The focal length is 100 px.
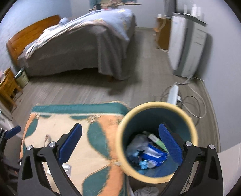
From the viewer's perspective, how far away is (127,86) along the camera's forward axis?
2.491ft

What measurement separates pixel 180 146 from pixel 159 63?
105.1cm

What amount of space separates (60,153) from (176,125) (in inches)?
14.49

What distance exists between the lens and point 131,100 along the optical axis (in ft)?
2.186

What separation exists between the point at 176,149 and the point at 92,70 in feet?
3.259

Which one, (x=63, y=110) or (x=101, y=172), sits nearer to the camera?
(x=101, y=172)

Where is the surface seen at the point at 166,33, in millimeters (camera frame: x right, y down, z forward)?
(654, -912, 992)

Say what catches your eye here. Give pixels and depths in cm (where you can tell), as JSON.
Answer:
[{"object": "bed", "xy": [84, 43], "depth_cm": 56.5}, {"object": "white appliance", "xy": [188, 46], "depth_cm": 55.6}, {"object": "blue packet", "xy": [152, 153], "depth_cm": 35.8}, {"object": "small green pail", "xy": [22, 77]}, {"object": "green-white box", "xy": [157, 140], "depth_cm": 35.6}, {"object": "power strip", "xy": [172, 94], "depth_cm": 60.1}]

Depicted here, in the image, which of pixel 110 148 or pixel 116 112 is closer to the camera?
pixel 110 148

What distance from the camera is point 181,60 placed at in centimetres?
67.7

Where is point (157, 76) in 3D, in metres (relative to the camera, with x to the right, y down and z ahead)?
(0.335, -0.191, 0.810)

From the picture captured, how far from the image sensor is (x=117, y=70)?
2.362ft

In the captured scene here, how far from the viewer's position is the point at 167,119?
327 mm

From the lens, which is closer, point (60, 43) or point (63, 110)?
point (63, 110)

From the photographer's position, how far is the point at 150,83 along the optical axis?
0.756 metres

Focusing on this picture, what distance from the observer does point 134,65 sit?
95.2 centimetres

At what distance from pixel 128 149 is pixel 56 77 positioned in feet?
3.688

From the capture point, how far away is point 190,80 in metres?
0.759
